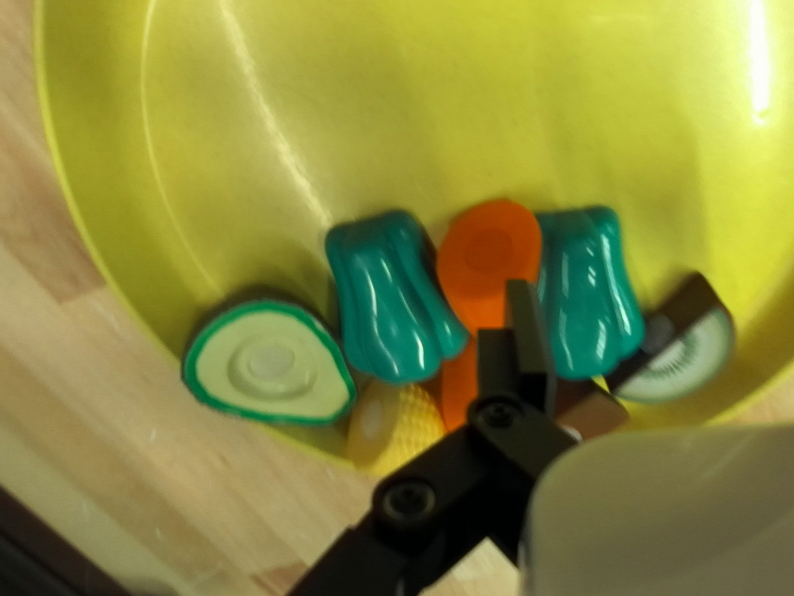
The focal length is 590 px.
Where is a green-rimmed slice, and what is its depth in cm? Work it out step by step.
Location: (263, 367)
Endpoints: (184, 354), (345, 365)
Span in the image = √((345 − 184)² + (365 − 354)²) = 161 px
True span ≈ 5.4 cm
Distance = focal length × true span ÷ span in the image = 590 × 5.4 ÷ 161 = 19.8 cm
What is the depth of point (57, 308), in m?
0.223
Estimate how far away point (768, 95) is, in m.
0.178
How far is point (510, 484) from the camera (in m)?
0.097
